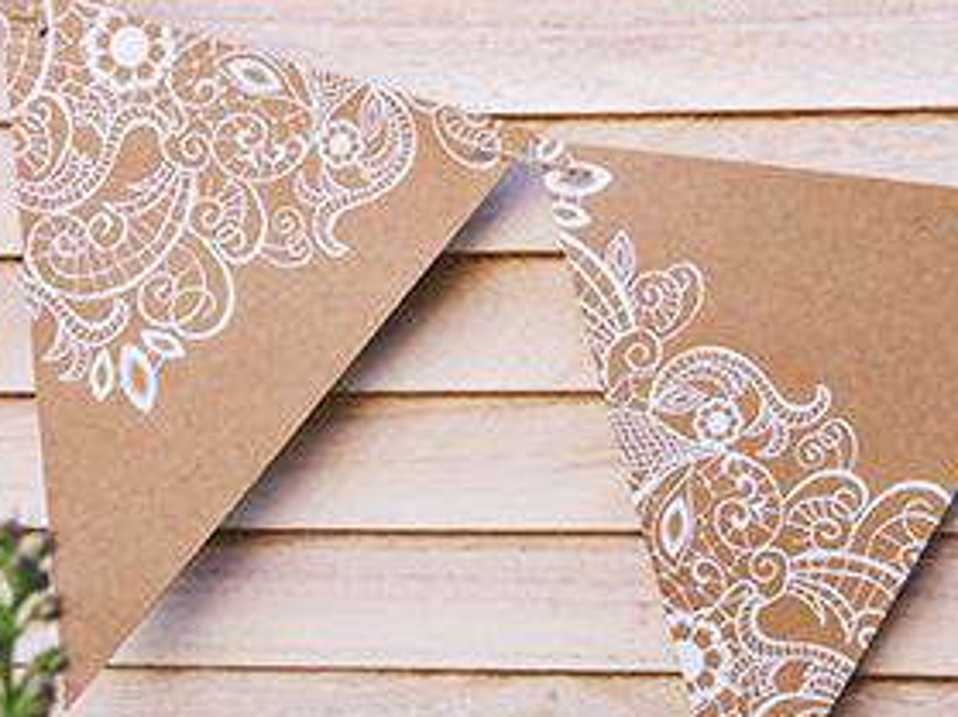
Tell me how far into the scene the paper garland at [204, 272] sits, measured from the camera. 29.7 in
Check: point [798, 255] nearer than 50 in to camera? (Y/N) Y
Camera-to-point [509, 385] range? 31.0 in
Find the distance between point [454, 156] and the camera. 29.8 in
Estimate how far from the lens point [932, 701] is. 30.5 in
How far do you reckon the paper garland at [204, 272] is from point [932, 701]? 10.2 in
